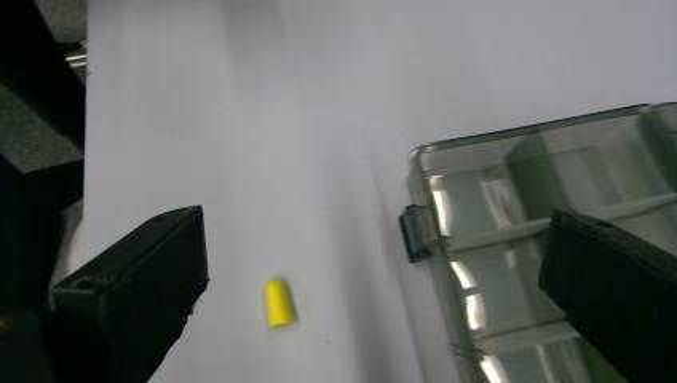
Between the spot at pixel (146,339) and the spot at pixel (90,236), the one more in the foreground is the spot at pixel (146,339).
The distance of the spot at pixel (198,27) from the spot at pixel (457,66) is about 0.19 meters.
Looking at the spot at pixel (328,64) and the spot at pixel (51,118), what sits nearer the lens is the spot at pixel (328,64).
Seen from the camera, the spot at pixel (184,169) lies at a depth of 0.22 meters.
